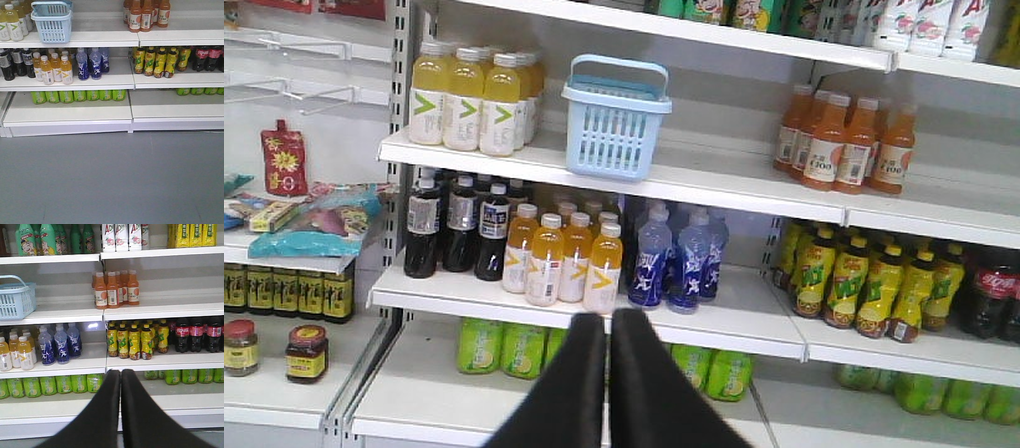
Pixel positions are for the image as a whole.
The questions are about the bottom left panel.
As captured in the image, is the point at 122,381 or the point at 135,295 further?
the point at 135,295

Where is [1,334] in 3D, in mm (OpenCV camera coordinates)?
(-623, -7, 1327)

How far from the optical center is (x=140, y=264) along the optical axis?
1.411 m

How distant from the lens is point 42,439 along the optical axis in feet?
4.464

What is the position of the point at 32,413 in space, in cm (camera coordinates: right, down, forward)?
(-44.5, 43.6, 133.2)

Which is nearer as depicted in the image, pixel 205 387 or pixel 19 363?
pixel 19 363

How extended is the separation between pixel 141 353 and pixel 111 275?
0.466 m

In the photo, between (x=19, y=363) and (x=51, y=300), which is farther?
(x=51, y=300)

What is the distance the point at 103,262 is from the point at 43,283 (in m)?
0.398

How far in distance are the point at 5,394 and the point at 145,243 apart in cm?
124.3

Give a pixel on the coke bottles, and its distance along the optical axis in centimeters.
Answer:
[200, 333], 132.0 centimeters

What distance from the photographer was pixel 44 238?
3.521ft

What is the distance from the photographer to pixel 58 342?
1.287m

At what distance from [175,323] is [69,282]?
0.705 meters

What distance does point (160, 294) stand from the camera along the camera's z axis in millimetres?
1463

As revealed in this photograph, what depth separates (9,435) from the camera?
53.48 inches

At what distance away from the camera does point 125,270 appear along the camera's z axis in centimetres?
134.9

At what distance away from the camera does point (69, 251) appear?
1.357 m
